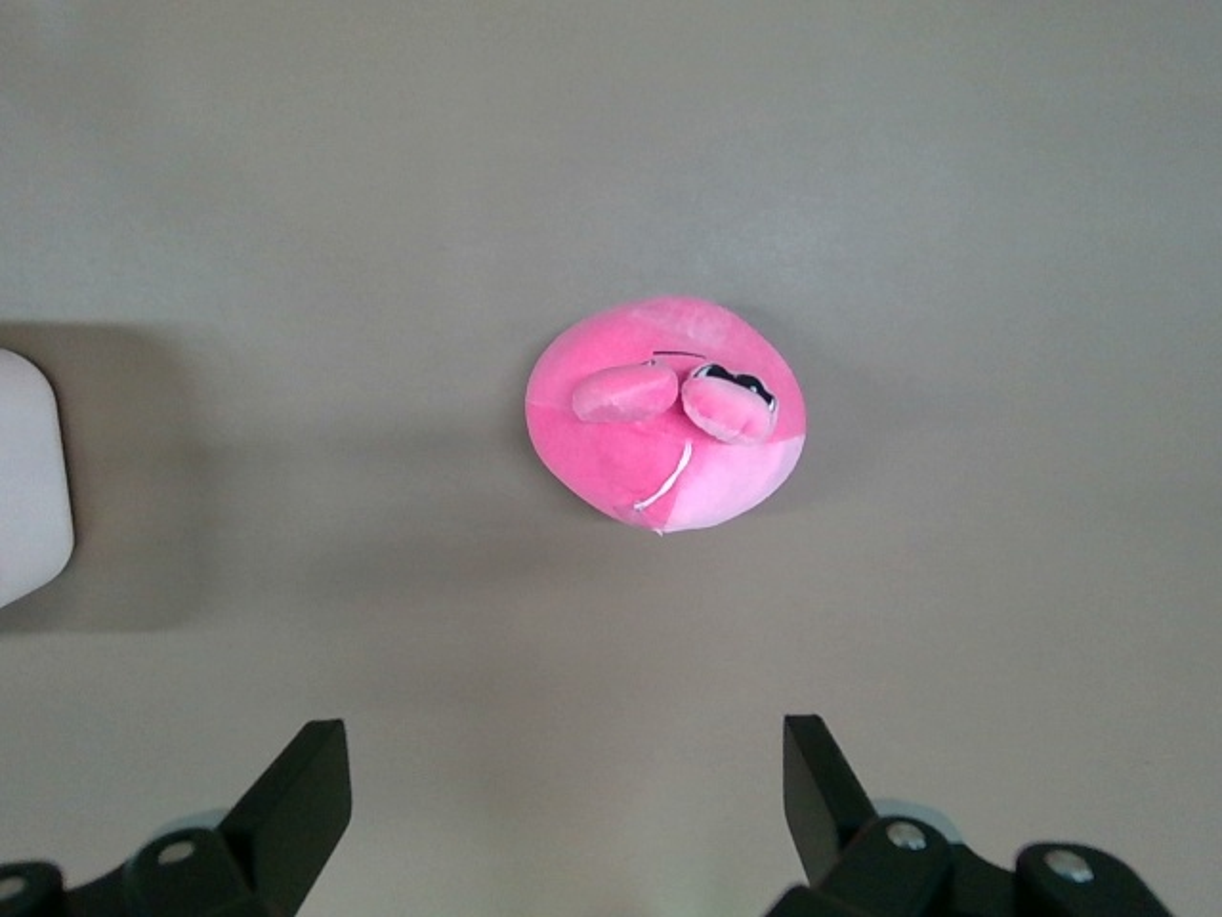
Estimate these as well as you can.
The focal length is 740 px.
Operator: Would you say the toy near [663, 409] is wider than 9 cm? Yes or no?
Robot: yes
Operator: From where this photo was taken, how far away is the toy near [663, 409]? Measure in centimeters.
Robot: 41.2 cm
